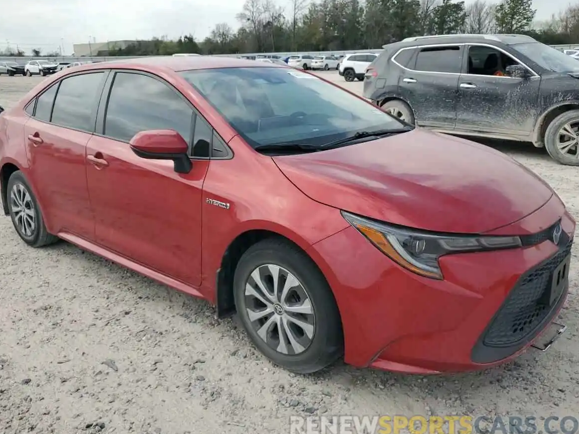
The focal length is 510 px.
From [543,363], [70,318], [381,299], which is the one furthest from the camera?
[70,318]

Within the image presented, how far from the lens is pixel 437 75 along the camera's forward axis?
26.1 ft

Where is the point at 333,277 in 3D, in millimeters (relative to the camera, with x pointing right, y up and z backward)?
(196, -270, -2289)

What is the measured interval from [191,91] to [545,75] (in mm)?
5800

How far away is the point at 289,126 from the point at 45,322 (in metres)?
1.99

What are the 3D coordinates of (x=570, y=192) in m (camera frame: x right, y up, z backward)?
(3.15, 0.28, -5.69)

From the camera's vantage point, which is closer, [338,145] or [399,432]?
[399,432]

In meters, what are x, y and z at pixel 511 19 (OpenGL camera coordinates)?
(33.37, 29.67, -76.20)

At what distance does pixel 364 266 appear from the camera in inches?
86.9

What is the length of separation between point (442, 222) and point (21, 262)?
3544 mm

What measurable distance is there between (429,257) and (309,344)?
757mm

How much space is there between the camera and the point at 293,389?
8.51 ft

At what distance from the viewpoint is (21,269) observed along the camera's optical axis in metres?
4.12

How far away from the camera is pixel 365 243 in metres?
2.22

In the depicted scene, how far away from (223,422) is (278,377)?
1.34 ft

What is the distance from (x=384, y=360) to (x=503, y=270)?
2.14ft

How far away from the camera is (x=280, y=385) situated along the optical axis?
2.63 m

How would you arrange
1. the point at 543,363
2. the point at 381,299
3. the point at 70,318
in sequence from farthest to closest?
1. the point at 70,318
2. the point at 543,363
3. the point at 381,299

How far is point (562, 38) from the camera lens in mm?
66873

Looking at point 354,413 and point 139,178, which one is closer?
point 354,413

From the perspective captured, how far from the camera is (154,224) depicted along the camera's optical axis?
10.3 feet

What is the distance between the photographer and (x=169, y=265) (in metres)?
3.14
